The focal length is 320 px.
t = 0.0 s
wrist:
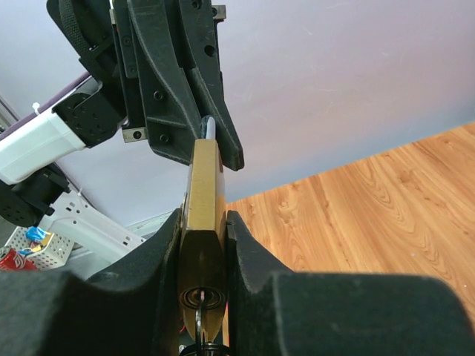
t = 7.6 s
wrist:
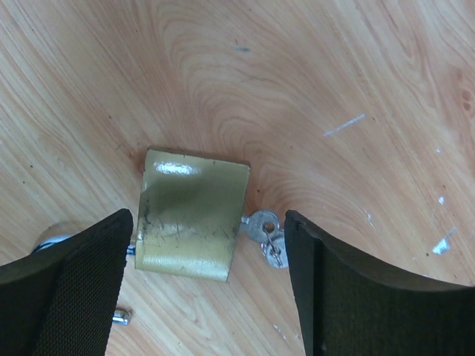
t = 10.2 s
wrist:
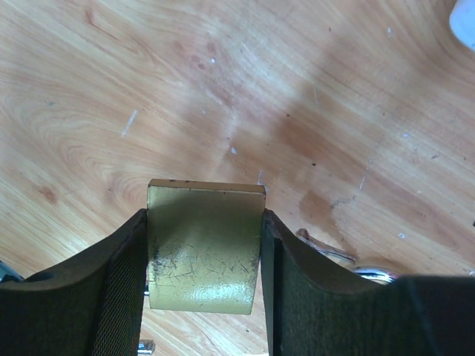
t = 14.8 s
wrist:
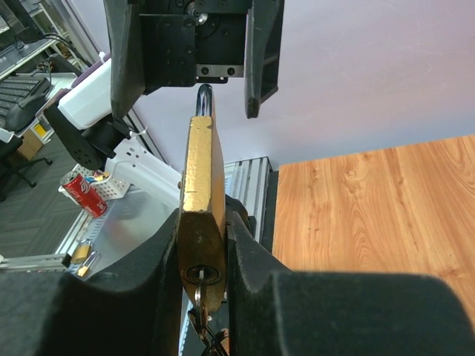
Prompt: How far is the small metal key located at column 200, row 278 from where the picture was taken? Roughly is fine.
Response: 0.11 m

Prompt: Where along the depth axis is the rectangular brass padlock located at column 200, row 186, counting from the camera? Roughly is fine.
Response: 0.10 m

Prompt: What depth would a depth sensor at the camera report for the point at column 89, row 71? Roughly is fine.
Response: 0.48 m

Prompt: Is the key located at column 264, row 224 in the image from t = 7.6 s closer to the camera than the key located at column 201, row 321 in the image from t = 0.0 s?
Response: Nope

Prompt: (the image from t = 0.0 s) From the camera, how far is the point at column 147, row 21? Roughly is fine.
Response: 0.19 m

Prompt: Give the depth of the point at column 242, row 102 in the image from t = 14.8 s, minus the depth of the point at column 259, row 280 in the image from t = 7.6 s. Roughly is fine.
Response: 0.58 m

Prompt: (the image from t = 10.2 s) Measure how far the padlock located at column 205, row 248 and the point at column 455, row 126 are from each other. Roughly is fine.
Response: 0.13 m

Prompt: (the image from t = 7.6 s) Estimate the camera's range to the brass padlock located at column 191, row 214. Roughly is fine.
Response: 0.15 m

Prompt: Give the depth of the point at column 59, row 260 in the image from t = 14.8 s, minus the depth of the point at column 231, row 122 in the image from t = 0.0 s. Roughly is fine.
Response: 0.62 m

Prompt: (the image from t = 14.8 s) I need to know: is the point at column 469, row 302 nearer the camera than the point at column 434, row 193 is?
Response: Yep

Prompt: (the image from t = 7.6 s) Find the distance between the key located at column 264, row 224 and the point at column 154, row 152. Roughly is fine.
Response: 0.07 m

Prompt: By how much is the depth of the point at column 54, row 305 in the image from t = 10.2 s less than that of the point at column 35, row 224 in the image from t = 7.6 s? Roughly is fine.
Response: 0.12 m

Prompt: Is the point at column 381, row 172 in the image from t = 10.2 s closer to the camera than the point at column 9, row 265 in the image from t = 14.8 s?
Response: Yep

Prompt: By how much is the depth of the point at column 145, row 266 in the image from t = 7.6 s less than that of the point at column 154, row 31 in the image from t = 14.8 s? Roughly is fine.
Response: 0.05 m

